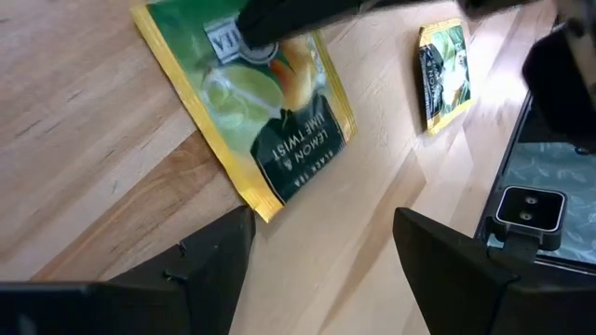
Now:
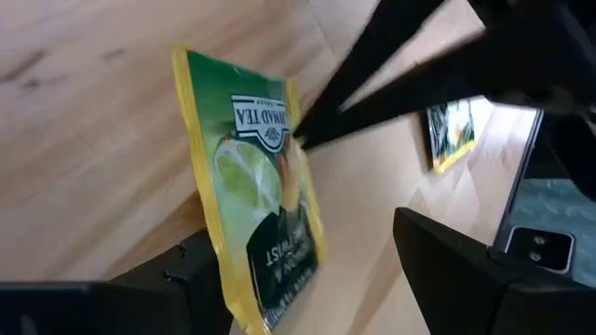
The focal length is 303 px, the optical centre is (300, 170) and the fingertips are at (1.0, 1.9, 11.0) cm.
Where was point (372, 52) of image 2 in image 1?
out of view
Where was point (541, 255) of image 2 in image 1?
[532, 214]
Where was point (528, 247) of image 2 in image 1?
[519, 208]
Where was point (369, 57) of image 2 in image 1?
out of view
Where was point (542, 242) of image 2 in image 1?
[533, 201]
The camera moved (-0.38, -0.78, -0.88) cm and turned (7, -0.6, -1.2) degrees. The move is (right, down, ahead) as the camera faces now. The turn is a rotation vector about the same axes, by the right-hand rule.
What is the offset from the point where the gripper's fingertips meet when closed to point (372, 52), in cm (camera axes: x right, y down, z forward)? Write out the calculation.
Match in image 1: out of view, so can't triangulate
Depth ≈ 9.8 cm
Right of the camera = (x - centre x) · depth / focal length = (372 - 300) · 9.8 / 303 = 2.3 cm
Down from the camera = (y - centre y) · depth / focal length = (52 - 170) · 9.8 / 303 = -3.8 cm
From the fingertips = (right, down, depth) - fingertips = (2.3, -3.8, 9.8) - (1.0, 1.9, 11.0) = (1.3, -5.7, -1.2) cm
If I closed now, would that point be between the fingertips? no
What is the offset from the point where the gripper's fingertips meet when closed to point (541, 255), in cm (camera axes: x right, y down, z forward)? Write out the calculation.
Match in image 1: (532, 214)
Lens distortion: small
Corrected for the turn = (532, 214) rotated by (-7, 0.6, 1.2) degrees = (542, 258)
Disparity in y = 258 - 255 = 3 px, too small to triangulate
Depth ≈ 25.7 cm
Right of the camera ≈ 20.8 cm
Down from the camera ≈ 7.4 cm
From the fingertips = (right, down, depth) - fingertips = (20.8, 7.4, 25.7) - (1.0, 1.9, 11.0) = (19.8, 5.5, 14.7) cm
If I closed now, would that point be between the fingertips? no
